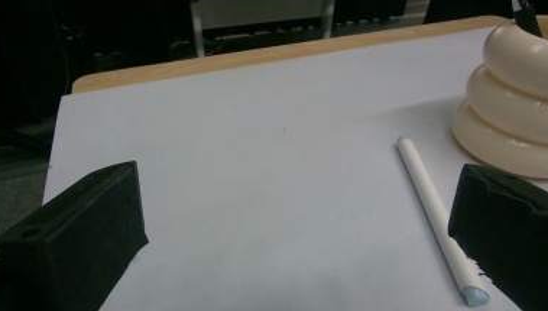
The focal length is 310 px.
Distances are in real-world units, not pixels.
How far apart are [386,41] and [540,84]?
357 millimetres

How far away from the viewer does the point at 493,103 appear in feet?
0.781

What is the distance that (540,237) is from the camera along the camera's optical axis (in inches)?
2.52

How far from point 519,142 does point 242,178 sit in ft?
0.684

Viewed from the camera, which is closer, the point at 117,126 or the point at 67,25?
the point at 117,126

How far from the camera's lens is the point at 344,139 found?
0.287 meters

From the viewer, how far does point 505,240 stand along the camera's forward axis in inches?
2.83

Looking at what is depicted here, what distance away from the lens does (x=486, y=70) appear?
0.817 feet

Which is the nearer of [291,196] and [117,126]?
[291,196]

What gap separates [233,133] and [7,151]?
136.8cm

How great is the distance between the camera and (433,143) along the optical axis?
0.285 metres

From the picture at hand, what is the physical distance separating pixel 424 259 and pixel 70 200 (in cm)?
19.5

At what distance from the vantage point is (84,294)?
6.3 centimetres

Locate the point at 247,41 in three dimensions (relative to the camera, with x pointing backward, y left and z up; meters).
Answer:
(-2.074, 0.172, 0.749)

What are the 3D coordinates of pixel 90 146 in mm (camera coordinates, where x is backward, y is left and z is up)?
(-273, 162, 8)

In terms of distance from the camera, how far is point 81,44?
158.3 cm

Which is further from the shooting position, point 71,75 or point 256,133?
point 71,75
